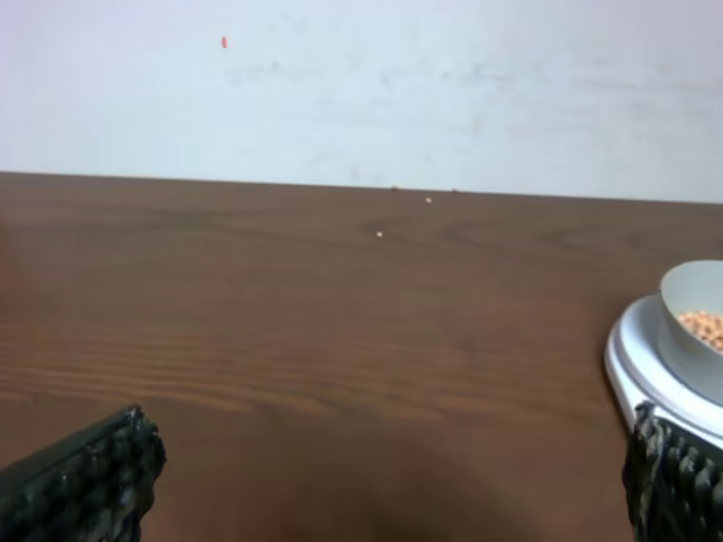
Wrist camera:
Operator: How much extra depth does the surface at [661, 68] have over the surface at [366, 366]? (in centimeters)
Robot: The surface at [661, 68] is farther by 13.7 cm.
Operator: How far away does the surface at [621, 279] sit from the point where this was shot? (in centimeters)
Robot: 46.3 cm or so.
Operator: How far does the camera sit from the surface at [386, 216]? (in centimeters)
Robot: The depth is 56.2 cm.
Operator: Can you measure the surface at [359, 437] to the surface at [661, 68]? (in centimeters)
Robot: Straight line: 50.6 cm.
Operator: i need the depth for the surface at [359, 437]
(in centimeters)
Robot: 32.3 cm from the camera.
